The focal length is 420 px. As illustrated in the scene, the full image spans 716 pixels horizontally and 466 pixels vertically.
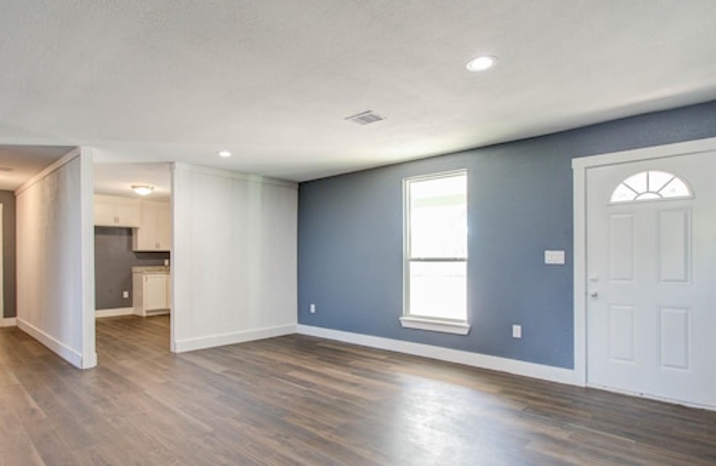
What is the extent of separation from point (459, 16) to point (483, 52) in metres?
0.43

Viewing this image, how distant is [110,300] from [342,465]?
756 cm

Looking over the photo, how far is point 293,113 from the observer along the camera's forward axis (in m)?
3.44

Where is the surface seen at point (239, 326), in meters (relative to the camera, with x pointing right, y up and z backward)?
(-1.67, -1.32, -5.72)

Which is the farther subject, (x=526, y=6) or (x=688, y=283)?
(x=688, y=283)

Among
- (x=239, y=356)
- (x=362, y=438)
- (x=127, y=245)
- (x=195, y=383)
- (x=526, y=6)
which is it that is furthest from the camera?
(x=127, y=245)

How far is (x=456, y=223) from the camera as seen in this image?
4864 mm

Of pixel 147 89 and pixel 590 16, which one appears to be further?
pixel 147 89

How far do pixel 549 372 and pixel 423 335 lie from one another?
1443 mm

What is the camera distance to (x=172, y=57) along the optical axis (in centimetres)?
246

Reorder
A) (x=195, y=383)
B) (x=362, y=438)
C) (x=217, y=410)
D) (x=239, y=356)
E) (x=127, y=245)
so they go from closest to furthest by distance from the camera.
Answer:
(x=362, y=438), (x=217, y=410), (x=195, y=383), (x=239, y=356), (x=127, y=245)

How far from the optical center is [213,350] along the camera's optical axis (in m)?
5.16

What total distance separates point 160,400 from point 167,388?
0.34 m

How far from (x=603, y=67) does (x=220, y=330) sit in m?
4.99

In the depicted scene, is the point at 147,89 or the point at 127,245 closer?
the point at 147,89

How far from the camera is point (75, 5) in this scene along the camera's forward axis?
1.93 m

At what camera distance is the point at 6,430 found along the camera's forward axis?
2.74 metres

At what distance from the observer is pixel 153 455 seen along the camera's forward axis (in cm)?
242

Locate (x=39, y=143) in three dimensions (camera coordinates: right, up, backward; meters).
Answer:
(-3.30, 0.92, -4.28)

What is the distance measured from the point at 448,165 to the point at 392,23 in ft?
9.36

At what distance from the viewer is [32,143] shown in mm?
4270

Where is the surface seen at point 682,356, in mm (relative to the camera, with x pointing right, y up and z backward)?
(2567, -987, -3318)

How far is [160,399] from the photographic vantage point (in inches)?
133
